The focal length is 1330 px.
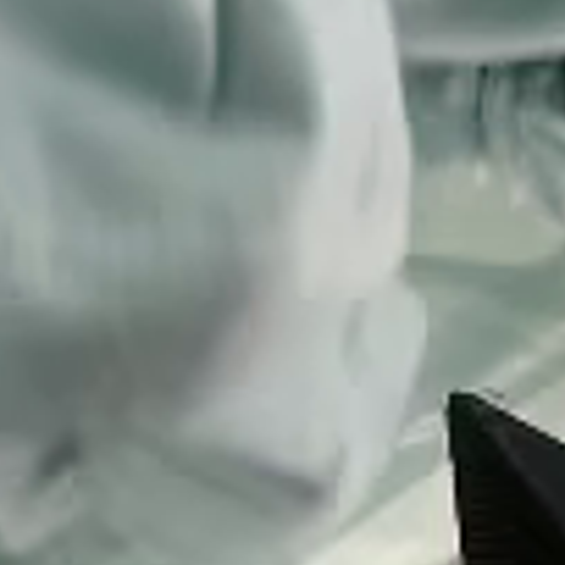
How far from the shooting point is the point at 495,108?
0.916 feet

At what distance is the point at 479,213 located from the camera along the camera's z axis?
12.05 inches

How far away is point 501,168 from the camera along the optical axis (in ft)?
0.98

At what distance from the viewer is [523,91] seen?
27.4 centimetres

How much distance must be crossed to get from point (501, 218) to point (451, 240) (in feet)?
0.06

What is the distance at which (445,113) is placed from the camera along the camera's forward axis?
27.6cm

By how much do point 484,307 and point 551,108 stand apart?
7.2cm

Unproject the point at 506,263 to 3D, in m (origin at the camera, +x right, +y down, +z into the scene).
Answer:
(0.054, -0.005, 0.326)

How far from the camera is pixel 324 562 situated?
33.1 cm

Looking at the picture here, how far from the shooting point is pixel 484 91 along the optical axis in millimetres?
279

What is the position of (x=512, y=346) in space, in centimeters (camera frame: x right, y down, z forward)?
(6.0, 1.6, 35.1)

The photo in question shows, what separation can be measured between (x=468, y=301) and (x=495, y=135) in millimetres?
51

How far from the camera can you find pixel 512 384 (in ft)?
1.19

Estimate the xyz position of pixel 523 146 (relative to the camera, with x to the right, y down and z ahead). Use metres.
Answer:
(0.051, -0.029, 0.284)

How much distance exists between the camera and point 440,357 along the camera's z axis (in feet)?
1.07
